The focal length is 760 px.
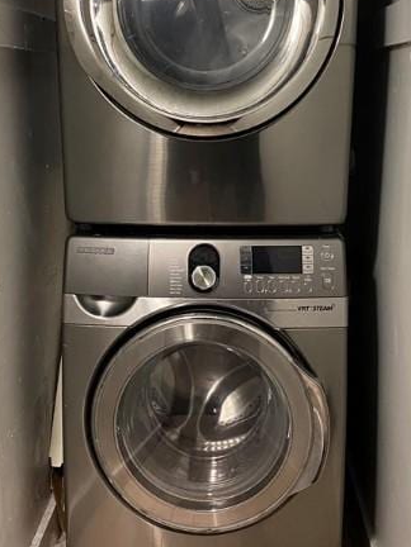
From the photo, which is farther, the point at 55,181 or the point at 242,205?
the point at 55,181

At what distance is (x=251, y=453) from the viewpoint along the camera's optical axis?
173cm

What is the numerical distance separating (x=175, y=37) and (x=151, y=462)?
93 cm

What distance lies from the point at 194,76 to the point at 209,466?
87 cm

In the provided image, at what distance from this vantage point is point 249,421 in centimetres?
178

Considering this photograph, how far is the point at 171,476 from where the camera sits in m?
1.72

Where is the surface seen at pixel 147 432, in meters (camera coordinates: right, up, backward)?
(-0.13, -0.36, -1.76)

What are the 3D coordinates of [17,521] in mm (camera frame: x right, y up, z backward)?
(-414, -542, -1730)

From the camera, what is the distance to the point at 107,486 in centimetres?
169

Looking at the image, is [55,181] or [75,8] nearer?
[75,8]

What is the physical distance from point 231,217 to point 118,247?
9.7 inches

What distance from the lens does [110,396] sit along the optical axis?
162 cm

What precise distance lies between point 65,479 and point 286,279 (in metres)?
0.66

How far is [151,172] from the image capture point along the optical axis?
1.56 meters

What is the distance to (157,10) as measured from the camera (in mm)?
1503

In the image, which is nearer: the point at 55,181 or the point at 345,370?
the point at 345,370

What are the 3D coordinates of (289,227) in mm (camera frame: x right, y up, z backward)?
(185, 102, -1653)

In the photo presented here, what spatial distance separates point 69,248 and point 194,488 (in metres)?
0.60

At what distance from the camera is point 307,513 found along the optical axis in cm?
169

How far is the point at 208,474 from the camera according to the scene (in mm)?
1748

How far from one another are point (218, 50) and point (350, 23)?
0.89ft
